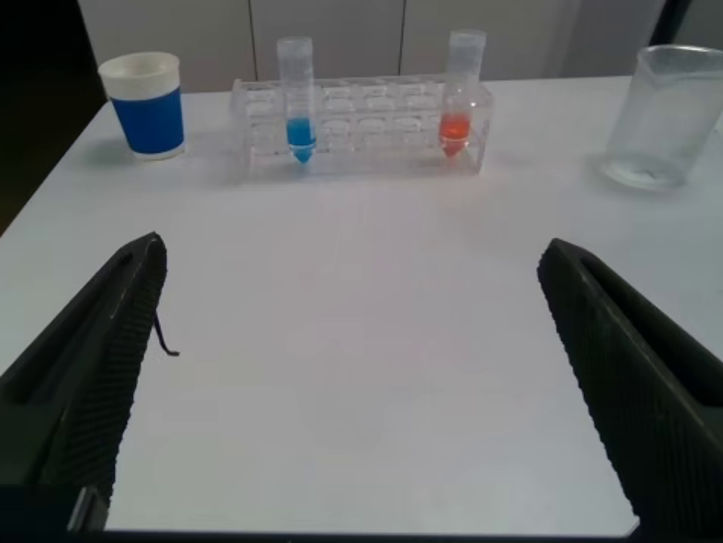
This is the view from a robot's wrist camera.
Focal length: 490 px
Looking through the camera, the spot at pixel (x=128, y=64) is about 0.474 meters away.
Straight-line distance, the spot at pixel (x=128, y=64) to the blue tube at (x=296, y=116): 0.193 meters.
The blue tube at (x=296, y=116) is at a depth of 0.445 meters.
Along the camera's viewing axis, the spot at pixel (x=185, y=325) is 0.325 meters out.
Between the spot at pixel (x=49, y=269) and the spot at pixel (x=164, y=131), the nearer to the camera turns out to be the spot at pixel (x=49, y=269).
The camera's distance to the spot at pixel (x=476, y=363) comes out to 0.315 meters.
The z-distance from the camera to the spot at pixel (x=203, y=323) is 0.327 meters.
